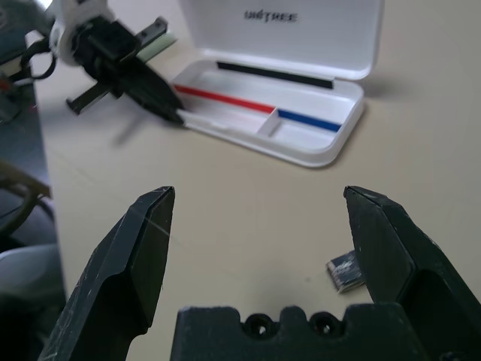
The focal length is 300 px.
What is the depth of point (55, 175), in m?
0.303
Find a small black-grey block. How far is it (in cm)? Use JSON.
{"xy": [346, 270], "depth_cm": 16.7}
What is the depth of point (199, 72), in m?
0.351
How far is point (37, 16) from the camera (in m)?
0.305
